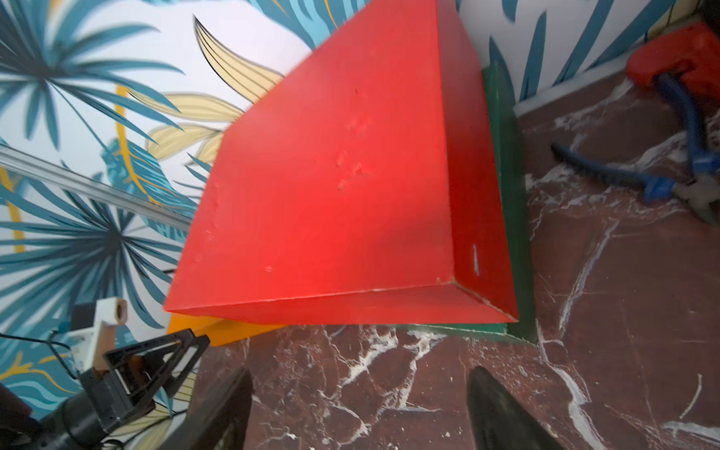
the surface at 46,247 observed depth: 23.9 in.
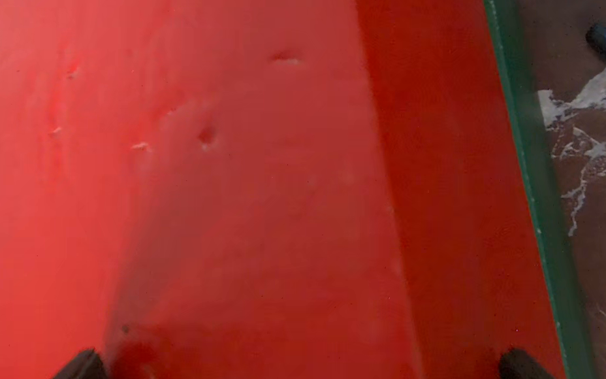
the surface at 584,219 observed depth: 10.2 in.
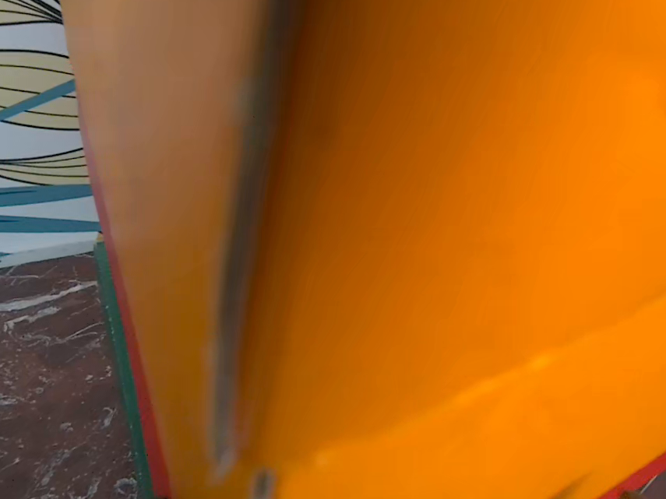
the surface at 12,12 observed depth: 16.4 in.
